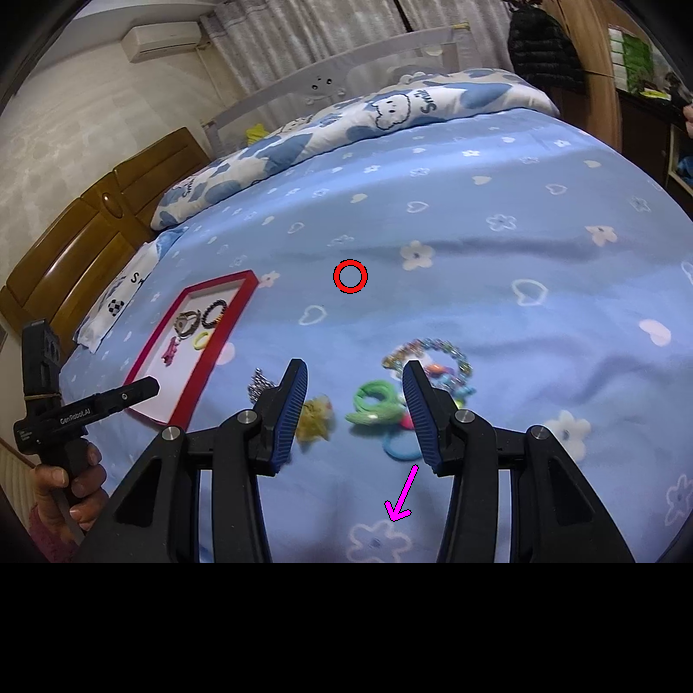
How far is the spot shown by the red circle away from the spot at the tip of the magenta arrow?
28.3 cm.
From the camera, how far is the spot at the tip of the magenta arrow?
13.2 cm.
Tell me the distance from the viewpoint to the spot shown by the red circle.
35.2 cm.
